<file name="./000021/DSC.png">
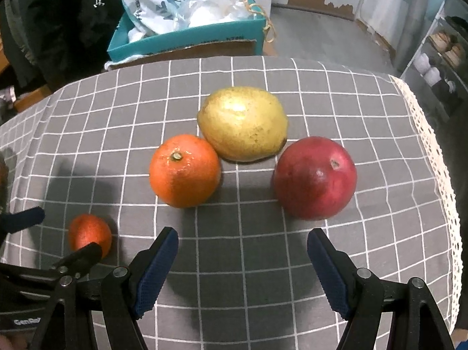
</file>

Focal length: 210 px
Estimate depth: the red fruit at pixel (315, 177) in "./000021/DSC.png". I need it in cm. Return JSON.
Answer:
{"estimate_cm": 13.9}
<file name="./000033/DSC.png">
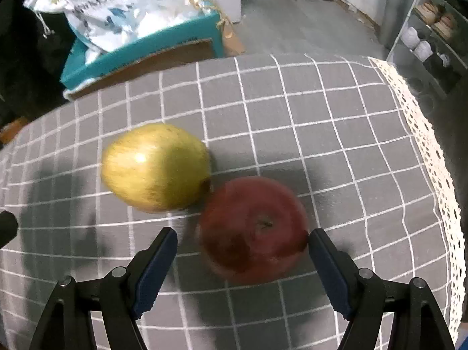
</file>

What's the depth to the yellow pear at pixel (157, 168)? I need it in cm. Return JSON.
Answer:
{"estimate_cm": 11.5}
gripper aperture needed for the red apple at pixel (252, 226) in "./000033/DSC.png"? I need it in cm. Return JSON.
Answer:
{"estimate_cm": 6.0}
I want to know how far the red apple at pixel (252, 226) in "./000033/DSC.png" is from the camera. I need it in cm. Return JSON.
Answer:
{"estimate_cm": 10.2}
